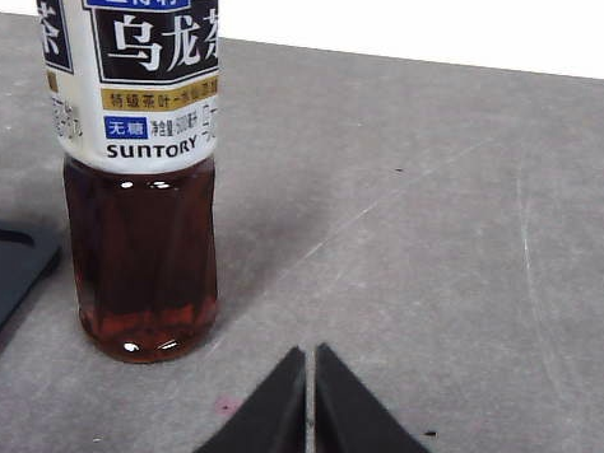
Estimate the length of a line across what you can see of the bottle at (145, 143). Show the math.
Real span: about 5.4 cm
Edges: (61, 143), (215, 143)
Span in the image = 215 - 61 = 154 px
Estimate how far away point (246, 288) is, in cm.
31.5
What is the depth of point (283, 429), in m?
0.088
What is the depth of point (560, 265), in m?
0.362
